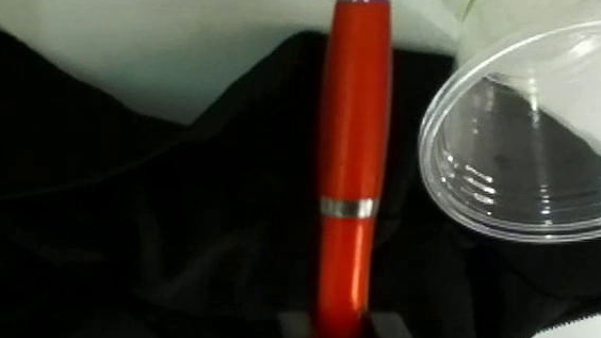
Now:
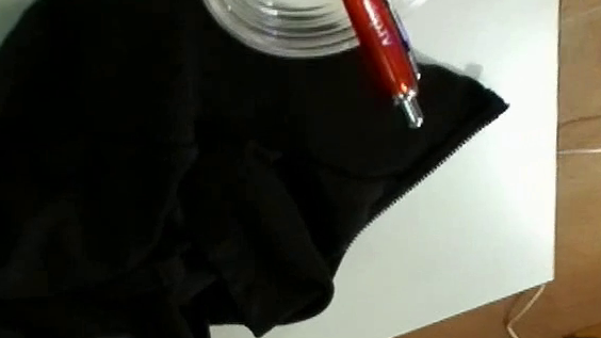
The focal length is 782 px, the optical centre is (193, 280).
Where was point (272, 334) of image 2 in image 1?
out of view
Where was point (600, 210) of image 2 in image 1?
out of view
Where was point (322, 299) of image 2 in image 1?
out of view
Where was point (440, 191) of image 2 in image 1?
out of view
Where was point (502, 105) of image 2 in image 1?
out of view
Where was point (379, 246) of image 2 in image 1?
out of view
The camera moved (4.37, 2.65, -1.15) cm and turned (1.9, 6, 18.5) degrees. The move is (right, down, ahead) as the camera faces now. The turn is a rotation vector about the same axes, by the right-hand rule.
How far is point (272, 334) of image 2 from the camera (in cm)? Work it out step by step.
Match in image 1: out of view, so can't triangulate
Depth by eye ≈ 60.3 cm
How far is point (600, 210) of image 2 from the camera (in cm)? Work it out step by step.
Match in image 1: out of view, so can't triangulate
Depth by eye ≈ 209.3 cm
